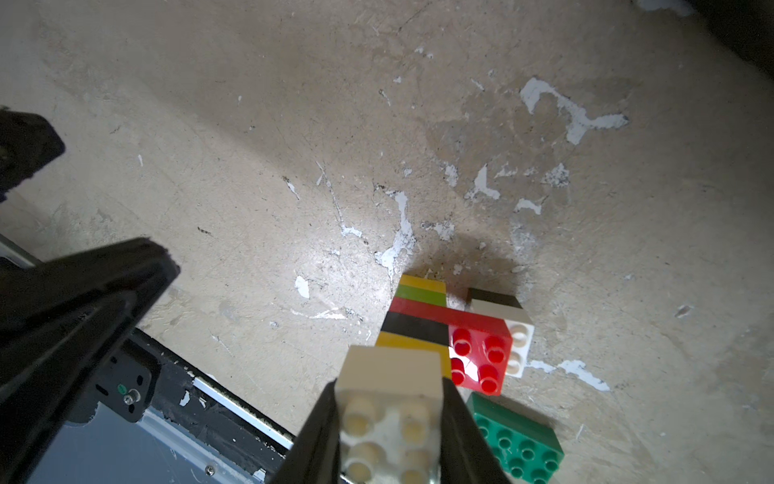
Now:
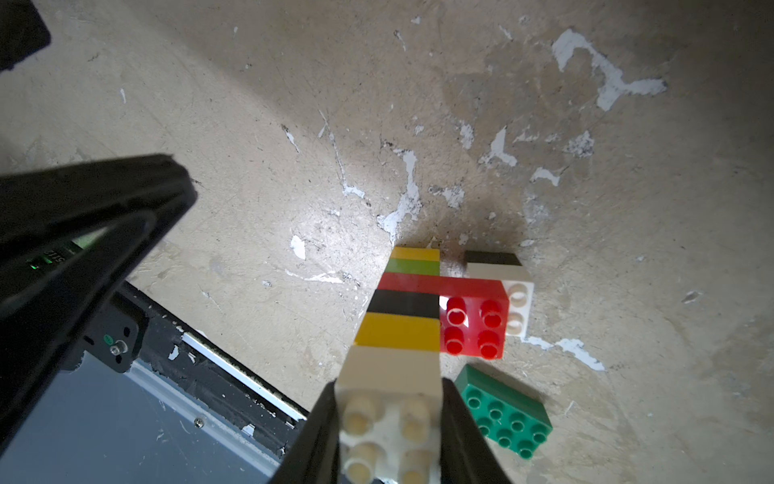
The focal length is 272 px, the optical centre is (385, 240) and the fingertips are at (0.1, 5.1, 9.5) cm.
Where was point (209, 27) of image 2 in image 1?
[216, 97]
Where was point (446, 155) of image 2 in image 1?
[434, 193]
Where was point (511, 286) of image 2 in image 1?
[513, 326]
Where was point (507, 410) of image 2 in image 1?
[516, 438]
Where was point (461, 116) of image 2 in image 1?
[445, 158]
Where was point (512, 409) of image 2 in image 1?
[521, 436]
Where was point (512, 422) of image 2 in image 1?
[523, 451]
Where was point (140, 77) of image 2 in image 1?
[156, 144]
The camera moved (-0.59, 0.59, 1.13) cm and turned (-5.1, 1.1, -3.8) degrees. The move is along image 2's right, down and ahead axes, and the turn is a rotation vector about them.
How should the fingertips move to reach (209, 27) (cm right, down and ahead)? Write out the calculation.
In image 1: (216, 97)
Lens distortion: small, but non-square pixels can throw off triangulation
Depth by eye ≈ 17.5 cm
Right of the camera ≈ -11.4 cm
Down from the camera ≈ -12.8 cm
Offset = (right, down, depth) − fingertips = (-11.4, -12.8, 17.5) − (0.1, 5.1, 9.5) = (-11.5, -17.9, 8.0) cm
Would the fingertips close on that exact spot? no
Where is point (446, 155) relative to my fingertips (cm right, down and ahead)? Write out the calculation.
In image 1: (434, 193)
Lens distortion: small, but non-square pixels can throw off triangulation
Depth by eye ≈ 16.9 cm
Right of the camera ≈ 3.8 cm
Down from the camera ≈ -5.0 cm
Offset = (right, down, depth) − fingertips = (3.8, -5.0, 16.9) − (0.1, 5.1, 9.5) = (3.7, -10.1, 7.4) cm
Would the fingertips close on that exact spot? no
